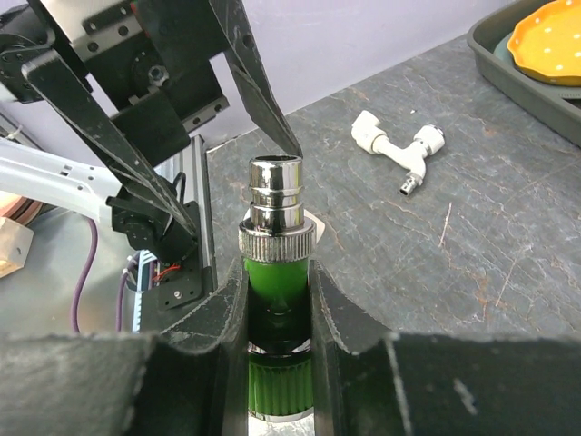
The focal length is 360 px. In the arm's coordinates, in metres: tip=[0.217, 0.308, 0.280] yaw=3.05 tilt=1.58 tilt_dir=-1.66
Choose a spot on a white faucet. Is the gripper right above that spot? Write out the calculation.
White faucet: pixel (368, 135)
Spot straight below the gripper: (376, 412)
Gap right in the picture ≈ 0.052 m (measured parallel to the ground, though from here the point appears left of the landing spot)
Gap up in the picture ≈ 0.359 m
Picture right, in the arm's axes = (cos(yaw), sin(yaw)) = (cos(3.05), sin(3.05)) = (-0.996, 0.091)
Picture up, in the arm's axes = (-sin(yaw), cos(yaw)) = (-0.091, -0.996)
Move = gap right · picture right + gap up · picture up = 0.052 · (-0.996, 0.091) + 0.359 · (-0.091, -0.996) = (-0.084, -0.353) m
Goal = tip + move = (0.217, 0.308) + (-0.084, -0.353) = (0.133, -0.045) m
Length of the move = √((-0.084)² + (-0.353)²) = 0.363 m
Lined up (within 0.02 m)? 0.363 ≥ 0.02, so no
